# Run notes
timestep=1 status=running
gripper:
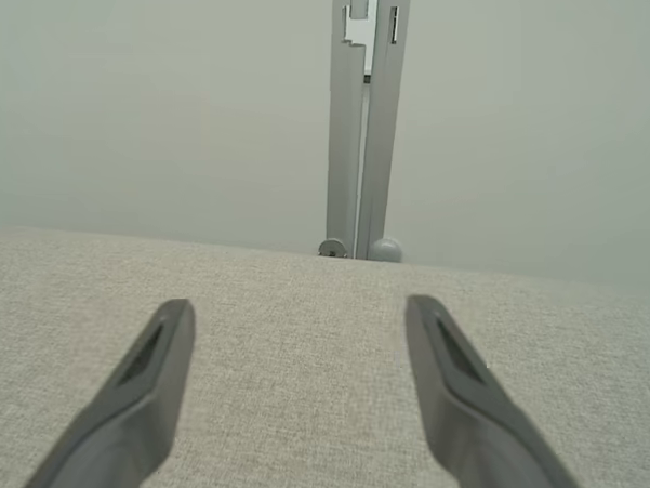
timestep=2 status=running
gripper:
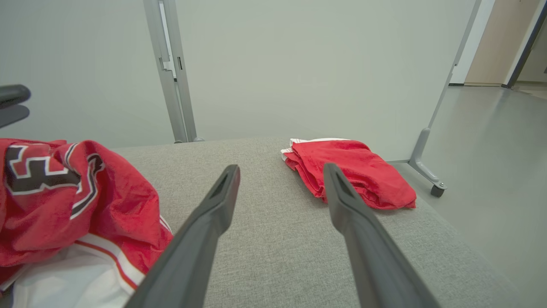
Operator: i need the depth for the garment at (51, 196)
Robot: The garment at (51, 196) sits about 6.4 inches away.
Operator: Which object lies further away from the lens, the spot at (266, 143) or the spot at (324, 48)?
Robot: The spot at (324, 48), it's more distant.
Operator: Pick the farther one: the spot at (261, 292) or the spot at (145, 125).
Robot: The spot at (145, 125) is farther.
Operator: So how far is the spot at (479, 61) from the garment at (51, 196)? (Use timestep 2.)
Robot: Estimated: 166.2 inches.
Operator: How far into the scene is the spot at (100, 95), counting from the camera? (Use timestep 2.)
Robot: It's roughly 24.1 inches from the lens.
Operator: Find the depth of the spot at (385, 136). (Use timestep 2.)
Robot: 34.9 inches or so.
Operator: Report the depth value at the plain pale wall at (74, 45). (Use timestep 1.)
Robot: 24.4 inches, roughly.
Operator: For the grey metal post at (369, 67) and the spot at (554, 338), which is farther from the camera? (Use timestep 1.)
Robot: The grey metal post at (369, 67), I'd say.
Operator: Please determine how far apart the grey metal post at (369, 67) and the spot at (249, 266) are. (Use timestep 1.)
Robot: Roughly 12.8 inches in a straight line.
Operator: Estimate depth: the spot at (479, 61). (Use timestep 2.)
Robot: It's about 110.3 inches away.
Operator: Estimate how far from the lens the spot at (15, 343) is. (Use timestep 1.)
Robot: Its depth is about 10.2 inches.
